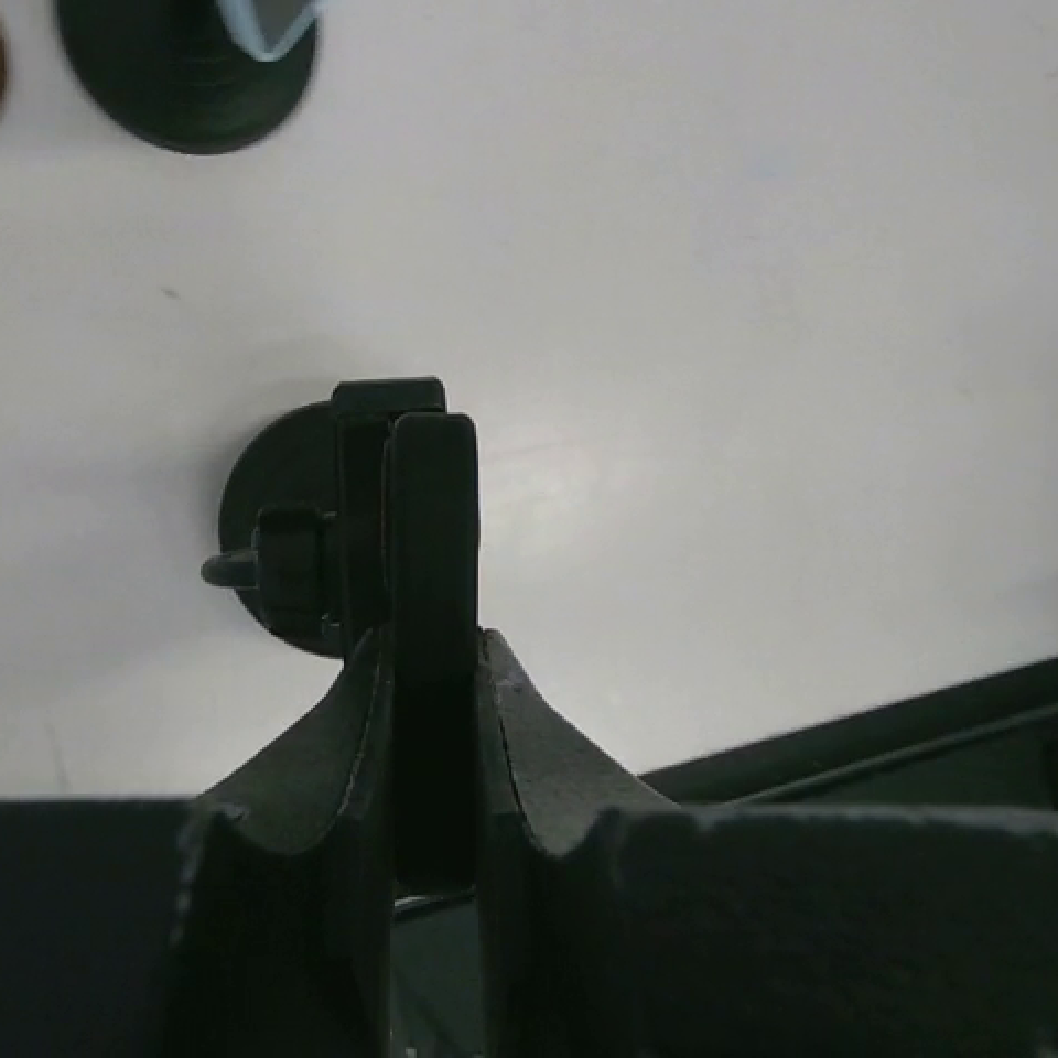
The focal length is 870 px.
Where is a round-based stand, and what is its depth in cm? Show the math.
Position in the image: (162, 65)
Edges: (78, 77), (309, 77)
Apparent size = 309 − 78 = 231 px
True size ≈ 9.8 cm
Distance from the camera = focal length × true size ÷ apparent size = 870 × 9.8 ÷ 231 = 36.9 cm
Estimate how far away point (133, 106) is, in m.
0.37
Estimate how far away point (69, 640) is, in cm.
37.9
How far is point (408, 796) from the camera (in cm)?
11.8
